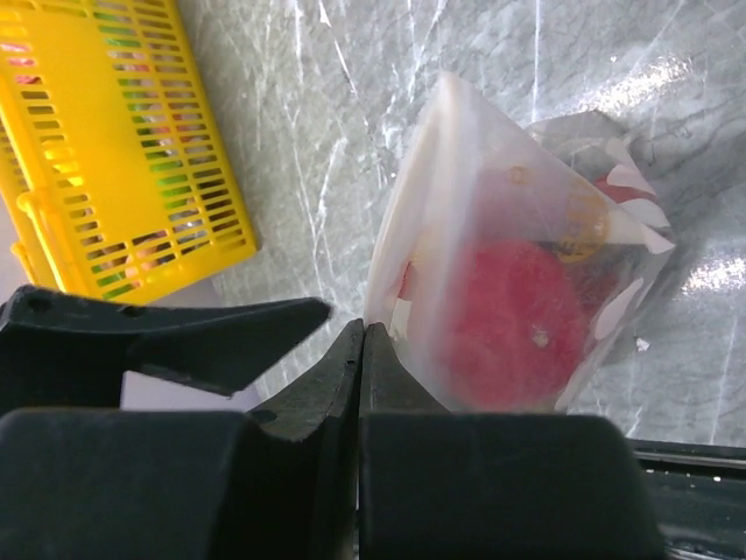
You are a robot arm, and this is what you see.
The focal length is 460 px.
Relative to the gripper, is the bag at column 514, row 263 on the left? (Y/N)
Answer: N.
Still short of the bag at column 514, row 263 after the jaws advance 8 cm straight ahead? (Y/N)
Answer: N.
